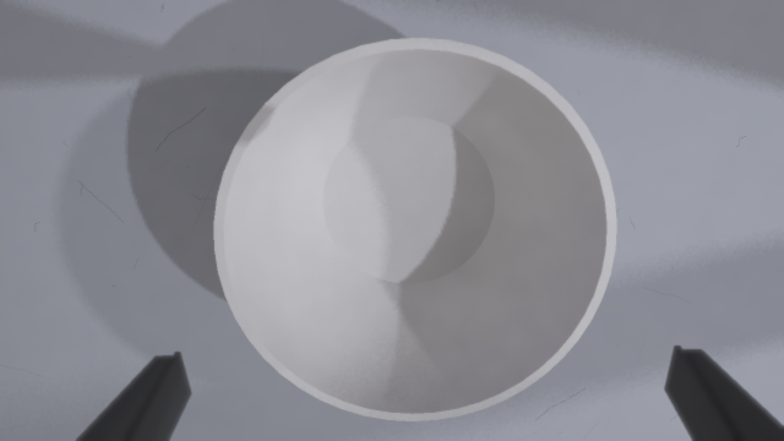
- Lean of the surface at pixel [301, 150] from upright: 31°
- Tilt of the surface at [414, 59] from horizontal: 74°
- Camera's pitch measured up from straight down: 16°
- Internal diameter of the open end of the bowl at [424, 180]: 13.9 centimeters
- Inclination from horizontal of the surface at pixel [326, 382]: 84°
